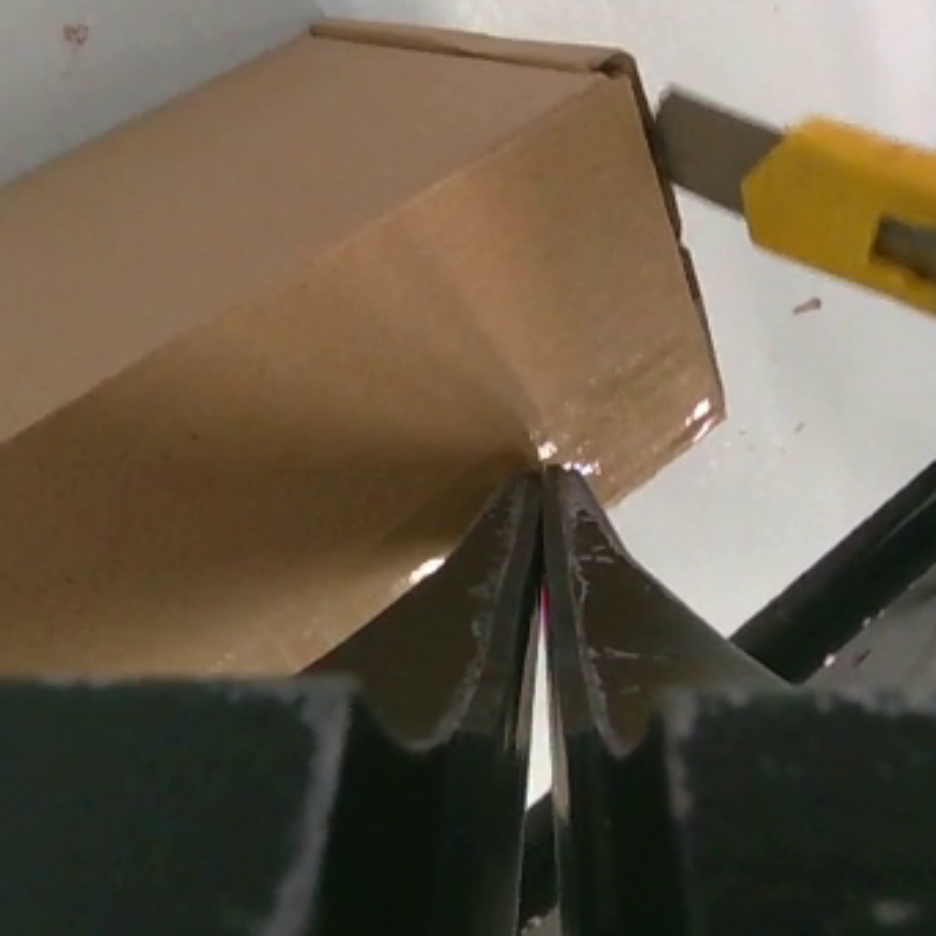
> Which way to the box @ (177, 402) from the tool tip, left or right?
Left
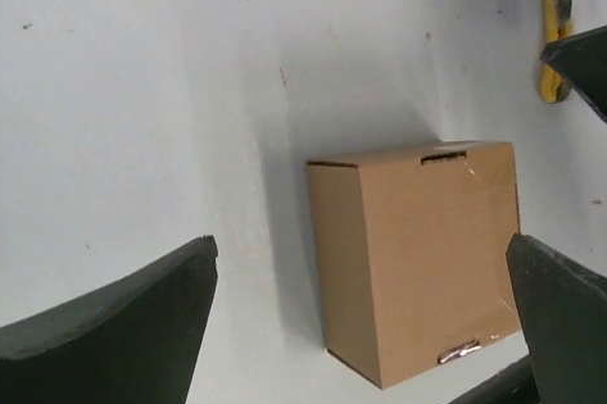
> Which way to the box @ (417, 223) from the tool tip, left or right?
Right
